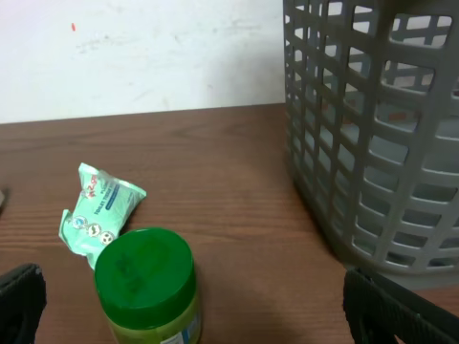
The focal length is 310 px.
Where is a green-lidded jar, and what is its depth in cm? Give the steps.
Pixel: (144, 268)
Edge pixels: (98, 294), (196, 283)
Span in pixels = √((196 − 98)² + (294 − 283)²) = 99 px
Real span ≈ 6.3 cm
Depth = focal length × real span ÷ span in pixels = 310 × 6.3 ÷ 99 = 19.7 cm
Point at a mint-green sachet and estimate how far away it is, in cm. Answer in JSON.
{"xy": [110, 197], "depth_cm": 33.9}
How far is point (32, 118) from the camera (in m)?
0.631
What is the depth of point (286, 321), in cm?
25.0
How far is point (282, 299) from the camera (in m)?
0.266
